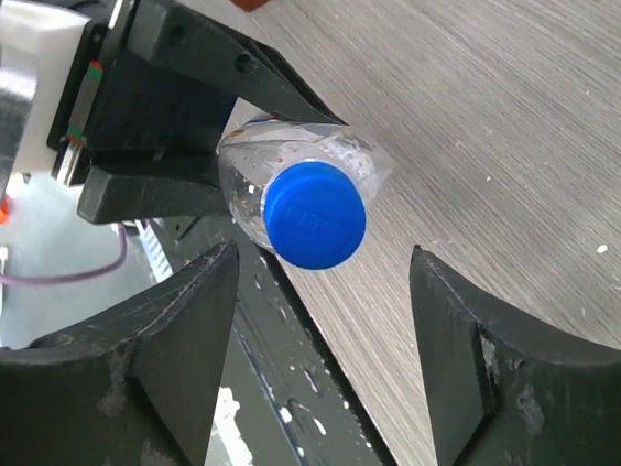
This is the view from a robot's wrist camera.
grip width for the blue cap @ 313,207	3 cm
the bottle @ 303,171 depth (from camera)	14 cm
est. distance the bottle @ 303,171 to the blue cap @ 313,207	1 cm
